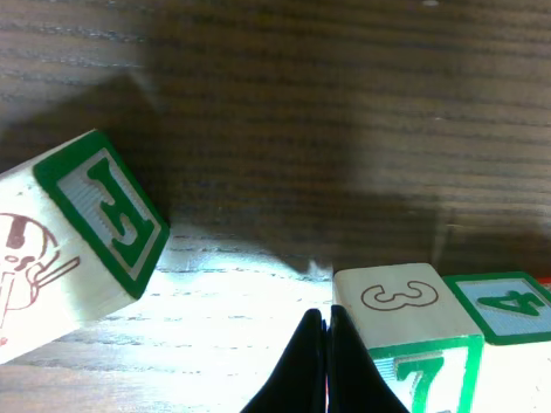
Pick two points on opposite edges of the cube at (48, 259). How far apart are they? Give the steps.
Real size ≈ 3.0 cm
Edges: (5, 173), (81, 324)
Size in pixels = √((81 − 5)² + (324 − 173)²) = 169 px
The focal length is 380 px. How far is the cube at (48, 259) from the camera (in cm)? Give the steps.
Distance = focal length × real size / size in pixels = 380 × 3.0 / 169 = 6.7 cm
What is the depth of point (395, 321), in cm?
9.1
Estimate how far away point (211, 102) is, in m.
0.087
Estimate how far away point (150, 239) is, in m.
0.085
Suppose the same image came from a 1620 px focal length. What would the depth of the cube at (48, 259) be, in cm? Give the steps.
Distance = focal length × real size / size in pixels = 1620 × 3.0 / 169 = 28.8 cm
